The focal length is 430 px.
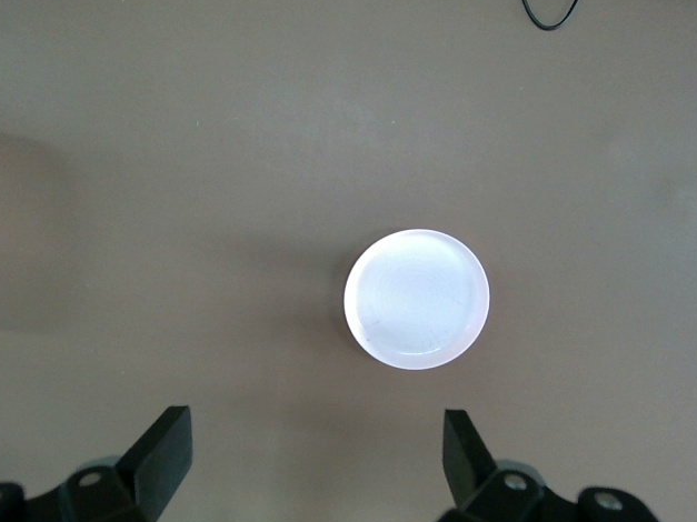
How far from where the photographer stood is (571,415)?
59.1 cm

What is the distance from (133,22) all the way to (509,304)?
58.5cm

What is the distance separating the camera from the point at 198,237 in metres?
0.557

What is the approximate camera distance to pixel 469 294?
55.7 cm

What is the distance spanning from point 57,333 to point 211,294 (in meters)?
0.223

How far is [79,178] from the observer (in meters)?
0.545

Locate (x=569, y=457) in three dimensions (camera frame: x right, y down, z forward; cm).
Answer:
(31.3, 27.8, 60.2)

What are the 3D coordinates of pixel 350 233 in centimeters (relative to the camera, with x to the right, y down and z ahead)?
(0.3, -3.5, 55.3)

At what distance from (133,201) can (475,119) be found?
1.452ft

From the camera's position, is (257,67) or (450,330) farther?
(450,330)

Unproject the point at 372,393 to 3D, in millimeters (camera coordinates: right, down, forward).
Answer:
(34, 183, 591)

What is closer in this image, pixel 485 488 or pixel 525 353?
pixel 485 488

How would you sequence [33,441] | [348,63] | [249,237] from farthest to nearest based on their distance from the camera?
1. [33,441]
2. [249,237]
3. [348,63]

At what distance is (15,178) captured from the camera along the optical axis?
0.546 m

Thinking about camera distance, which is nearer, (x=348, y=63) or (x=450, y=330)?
(x=348, y=63)

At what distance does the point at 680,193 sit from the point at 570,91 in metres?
0.194

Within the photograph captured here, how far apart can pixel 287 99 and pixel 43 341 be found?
0.464 meters

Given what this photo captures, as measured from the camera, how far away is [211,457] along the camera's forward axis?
24.00 inches

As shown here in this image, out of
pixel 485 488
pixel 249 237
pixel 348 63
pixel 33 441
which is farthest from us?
pixel 33 441

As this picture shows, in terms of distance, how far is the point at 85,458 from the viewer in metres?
0.613

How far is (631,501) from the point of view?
9.5 centimetres

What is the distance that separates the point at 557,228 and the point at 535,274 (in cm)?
6.6

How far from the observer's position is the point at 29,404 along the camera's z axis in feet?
1.968
